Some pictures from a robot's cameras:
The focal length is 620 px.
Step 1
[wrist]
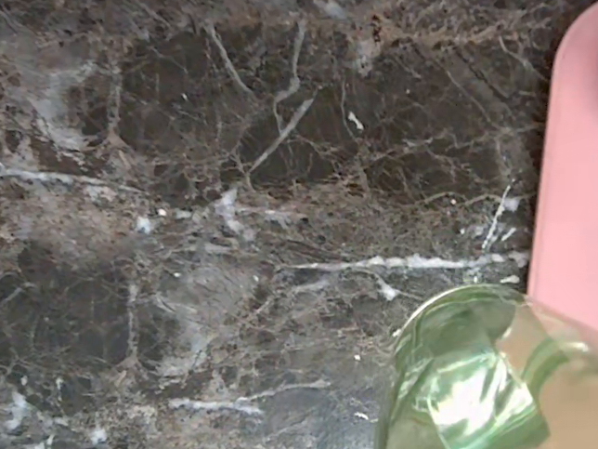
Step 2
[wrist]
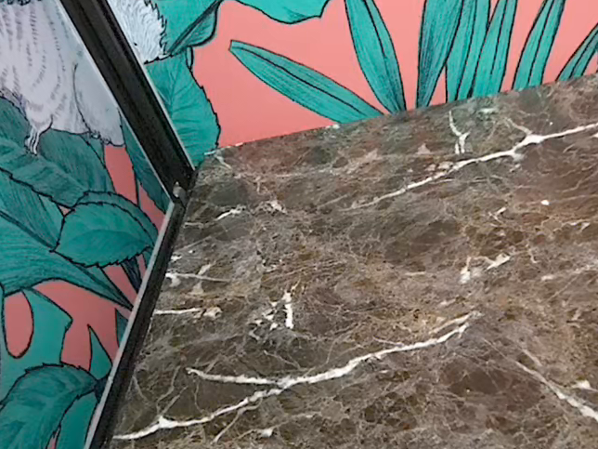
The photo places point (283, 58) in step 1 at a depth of 31.1 centimeters.
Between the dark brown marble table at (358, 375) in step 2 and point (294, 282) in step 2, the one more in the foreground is the dark brown marble table at (358, 375) in step 2.
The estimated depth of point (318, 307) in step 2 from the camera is 51.6 centimeters.
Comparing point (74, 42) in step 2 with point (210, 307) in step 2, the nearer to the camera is point (210, 307) in step 2.
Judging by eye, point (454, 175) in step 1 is 30.2 centimeters from the camera.
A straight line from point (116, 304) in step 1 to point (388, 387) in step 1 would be 14.2 centimeters long.
